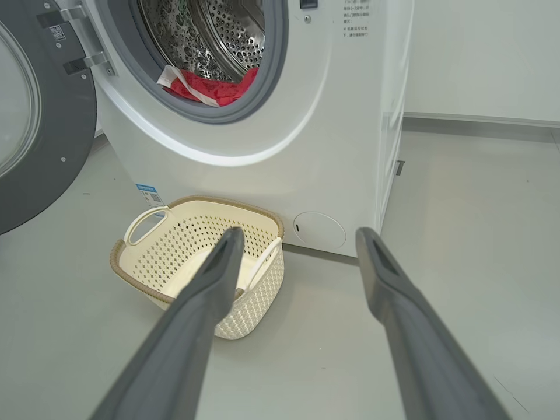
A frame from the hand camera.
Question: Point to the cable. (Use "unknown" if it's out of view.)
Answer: unknown

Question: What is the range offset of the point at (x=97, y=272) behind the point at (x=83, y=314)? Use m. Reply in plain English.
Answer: I'd say 0.098 m.

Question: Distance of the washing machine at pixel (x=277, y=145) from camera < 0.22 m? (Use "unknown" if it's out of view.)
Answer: Nope.

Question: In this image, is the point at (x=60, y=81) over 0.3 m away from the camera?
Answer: Yep.

